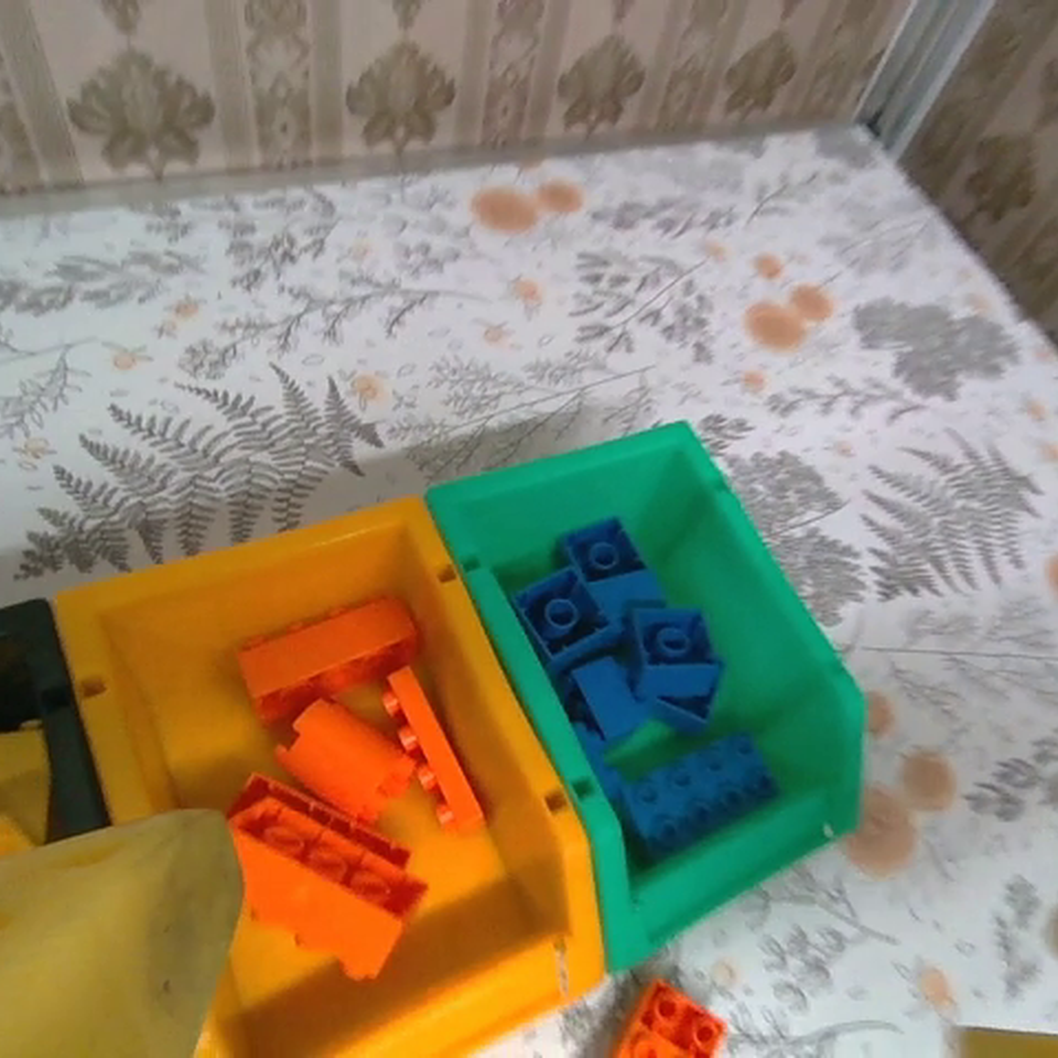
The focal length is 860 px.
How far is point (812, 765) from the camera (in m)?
0.351
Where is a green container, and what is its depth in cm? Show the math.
Pixel: (787, 693)
Edge pixels: (585, 450), (755, 885)
Size in the image = √((755 − 585)² + (885 − 450)²) = 467 px
True size ≈ 18.1 cm
Distance from the camera = focal length × true size / size in the image = 860 × 18.1 / 467 = 33.3 cm
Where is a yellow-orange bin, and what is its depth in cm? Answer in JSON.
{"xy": [519, 871], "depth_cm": 31.5}
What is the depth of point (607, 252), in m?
0.532
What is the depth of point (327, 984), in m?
0.293
